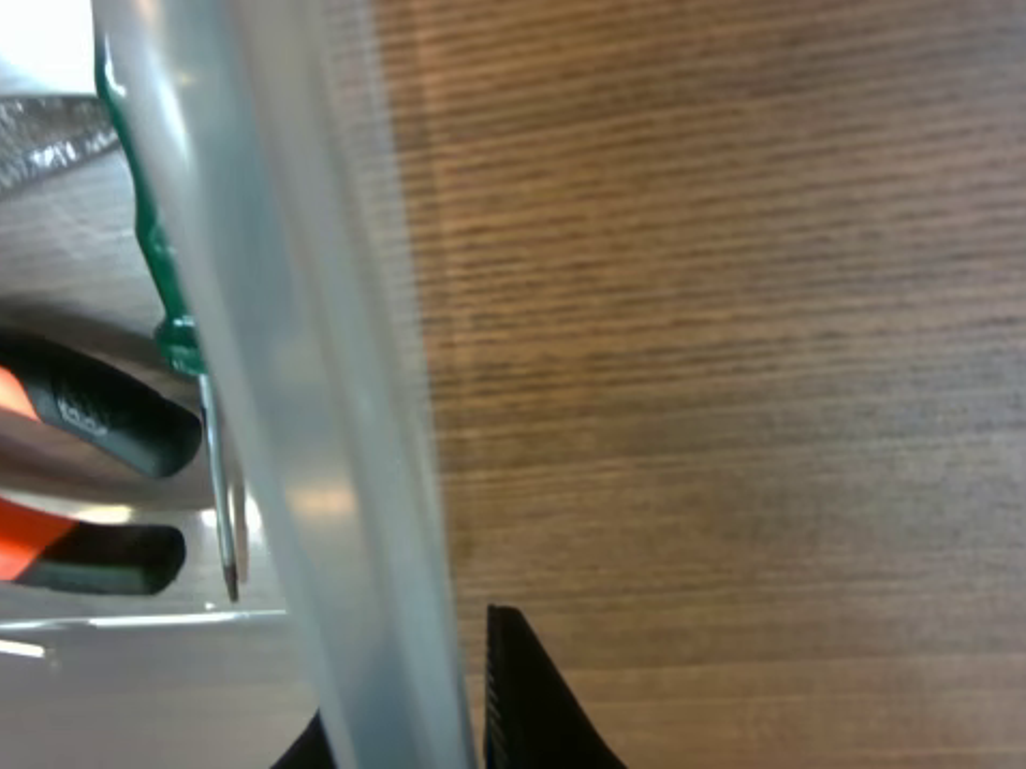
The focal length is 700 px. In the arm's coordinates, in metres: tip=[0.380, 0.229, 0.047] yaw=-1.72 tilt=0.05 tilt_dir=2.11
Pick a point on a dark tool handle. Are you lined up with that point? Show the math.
Dark tool handle: at (7, 370)
Going straight down, the gripper lands at: (463, 420)
Gap right in the image ≈ -0.084 m
Gap up in the image ≈ 0.018 m
Image right, in the arm's axes = (cos(yaw), sin(yaw)) = (cos(-1.72), sin(-1.72)) = (-0.149, -0.989)
Image up, in the arm's axes = (-sin(yaw), cos(yaw)) = (0.989, -0.149)
Move = gap right · image right + gap up · image up = -0.084 · (-0.149, -0.989) + 0.018 · (0.989, -0.149) = (0.030, 0.080) m
Goal = tip + move = (0.380, 0.229) + (0.030, 0.080) = (0.410, 0.309) m
Distance to move = √(0.030² + 0.080²) = 0.085 m
Lined up (within 0.02 m)? 0.085 ≥ 0.02, so no
